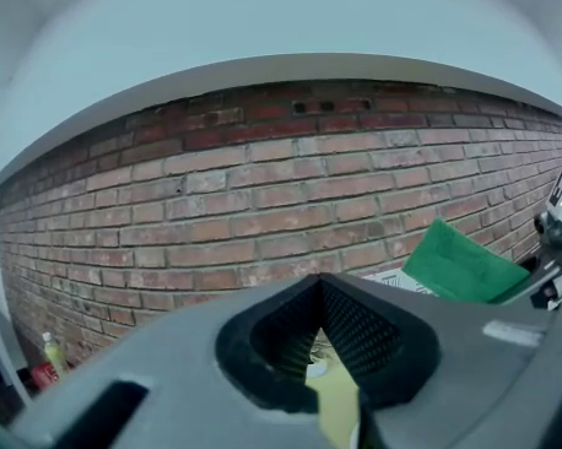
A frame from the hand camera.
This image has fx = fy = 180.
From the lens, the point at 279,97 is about 43.0 cm away.
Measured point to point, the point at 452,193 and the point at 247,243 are 59.0 cm apart.
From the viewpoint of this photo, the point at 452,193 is 39.9 cm away.
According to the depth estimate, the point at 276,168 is 43.8 cm from the camera.
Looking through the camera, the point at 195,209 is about 45.7 cm away.
